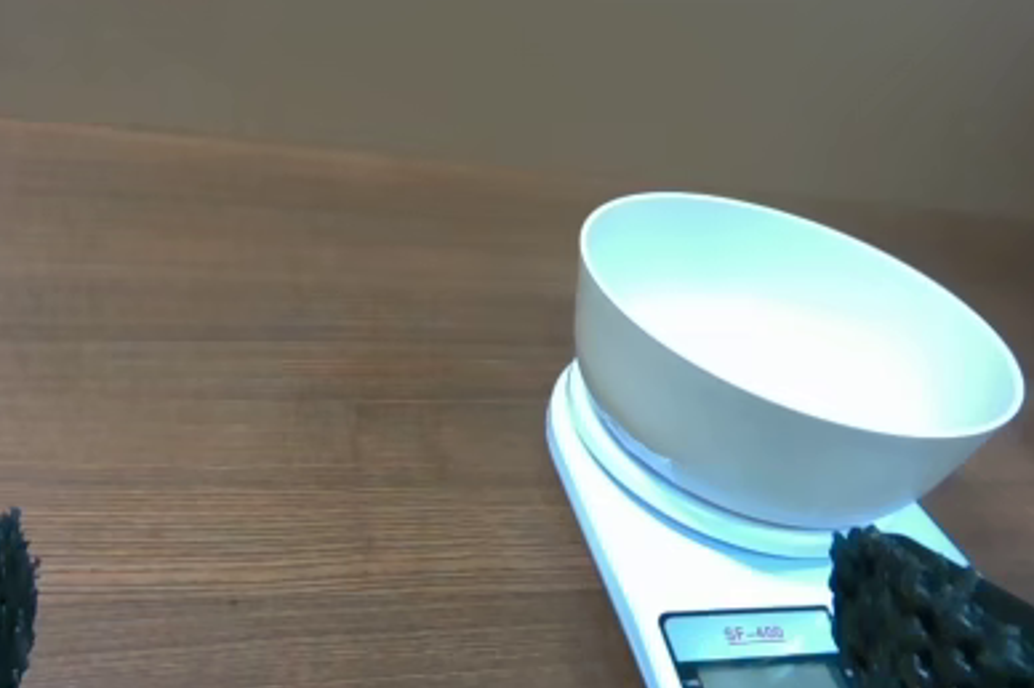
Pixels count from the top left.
Does the bowl near x=800, y=377 measure less than 20 cm in width? Yes or no? yes
Left or right: in which direction does the bowl near x=800, y=377 need to move to be horizontally centred, with the camera kept still? left
To get the bowl near x=800, y=377 onto the white scale near x=715, y=577, is the required image direction down or up? down
The camera is staying still. Which way should the white scale near x=715, y=577 move so it's centred from side to side in the photo? left
